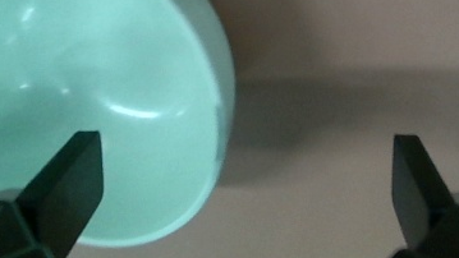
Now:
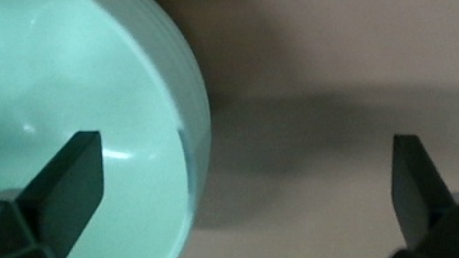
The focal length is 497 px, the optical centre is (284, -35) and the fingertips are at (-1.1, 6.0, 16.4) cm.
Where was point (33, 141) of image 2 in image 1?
[70, 102]
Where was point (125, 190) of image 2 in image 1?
[154, 146]
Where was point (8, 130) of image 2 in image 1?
[46, 94]
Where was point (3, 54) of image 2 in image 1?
[41, 19]
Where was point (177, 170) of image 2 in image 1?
[201, 129]
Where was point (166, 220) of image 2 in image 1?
[192, 173]
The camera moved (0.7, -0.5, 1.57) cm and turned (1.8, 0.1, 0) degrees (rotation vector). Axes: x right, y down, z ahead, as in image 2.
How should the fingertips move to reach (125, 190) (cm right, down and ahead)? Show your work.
In image 1: (154, 146)
Lens distortion: small
Without the rotation = (154, 146) rotated by (-1.8, -0.1, 0) degrees = (151, 164)
Shift in x = 151 - 125 = 26 px
Pixels from centre = 151 - 284 = -133 px
Depth = (focal length * move right - pixels from centre * move ahead) / shift = (497 * 0.7 - (-133) * 1.57) / 26 = (347.9 - (-208.81)) / 26 = 556.71 / 26 = 21.4 cm
Right of the camera ≈ -6.9 cm
Down from the camera ≈ 9.9 cm
Offset = (right, down, depth) - fingertips = (-6.9, 9.9, 21.4) - (-1.1, 6.0, 16.4) = (-5.8, 3.9, 5.0) cm
Would closing now pinch that exact spot? no
